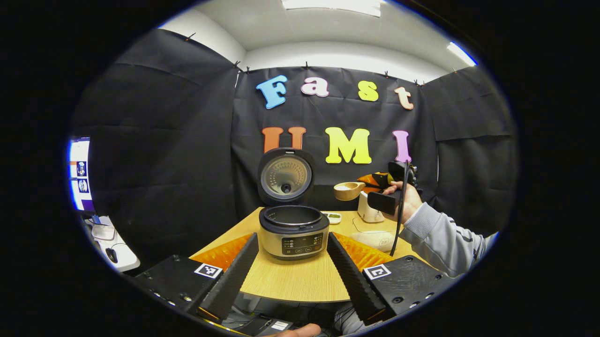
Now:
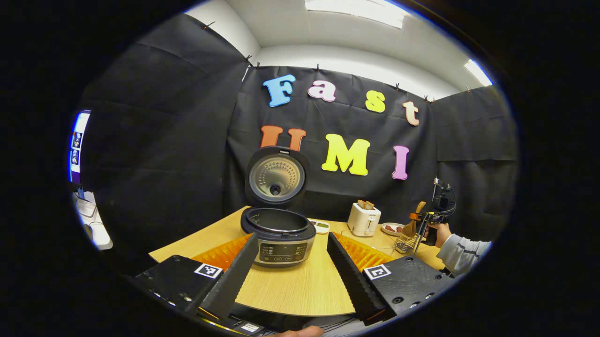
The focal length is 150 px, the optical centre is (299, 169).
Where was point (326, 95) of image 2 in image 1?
[319, 91]
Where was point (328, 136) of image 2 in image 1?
[328, 130]
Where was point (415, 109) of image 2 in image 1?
[407, 94]
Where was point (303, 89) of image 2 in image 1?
[296, 87]
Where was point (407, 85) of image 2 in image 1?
[396, 71]
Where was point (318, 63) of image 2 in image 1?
[306, 60]
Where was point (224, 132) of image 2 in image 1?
[227, 139]
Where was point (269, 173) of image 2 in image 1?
[279, 173]
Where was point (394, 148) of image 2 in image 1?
[394, 133]
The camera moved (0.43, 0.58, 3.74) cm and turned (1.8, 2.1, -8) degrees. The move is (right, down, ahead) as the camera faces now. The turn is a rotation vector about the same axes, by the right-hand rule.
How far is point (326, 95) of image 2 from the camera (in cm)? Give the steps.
Same point in image 1: (319, 91)
Lens distortion: too large to triangulate
Depth by eye ≈ 100.6 cm
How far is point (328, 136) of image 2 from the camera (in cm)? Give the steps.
Same point in image 1: (328, 130)
Lens distortion: too large to triangulate
Depth by eye ≈ 99.1 cm
